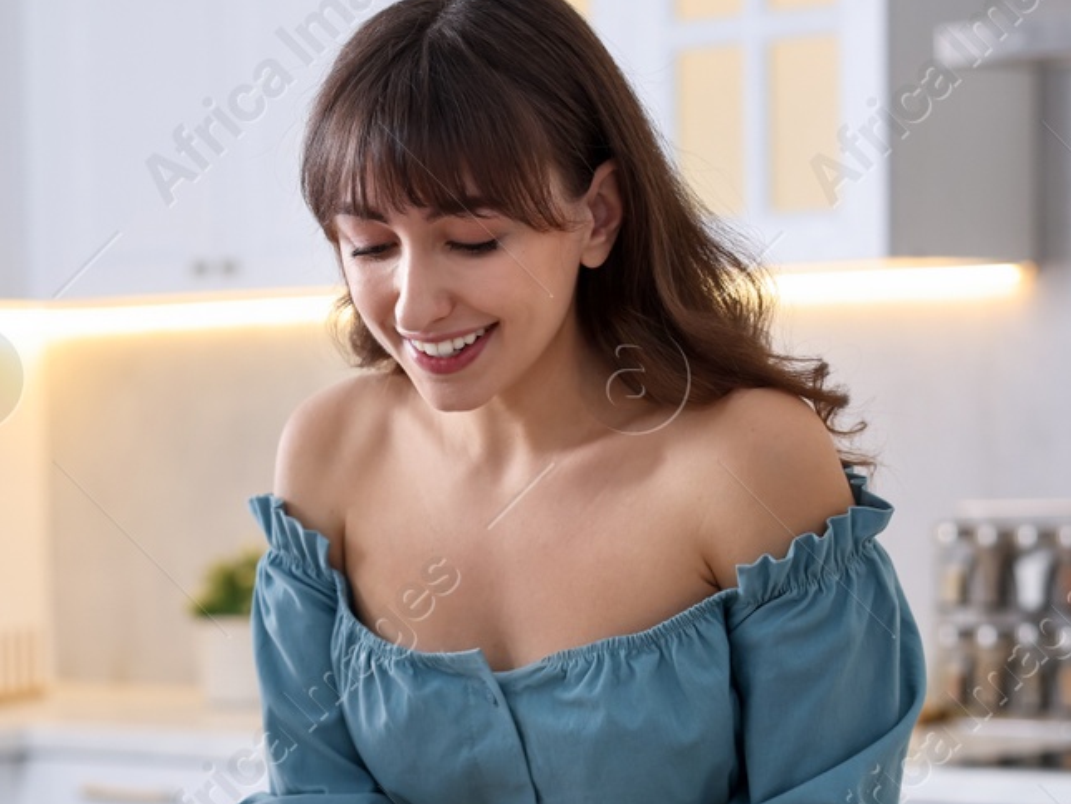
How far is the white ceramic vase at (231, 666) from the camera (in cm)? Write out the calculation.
Opposite edges: (221, 615), (231, 705)
Actual size ≈ 14.0 cm
Apparent size = √((231 − 221)² + (705 − 615)²) = 91 px
Focal length ≈ 2780 px
Depth = focal length × actual size / apparent size = 2780 × 14.0 / 91 = 427.7 cm
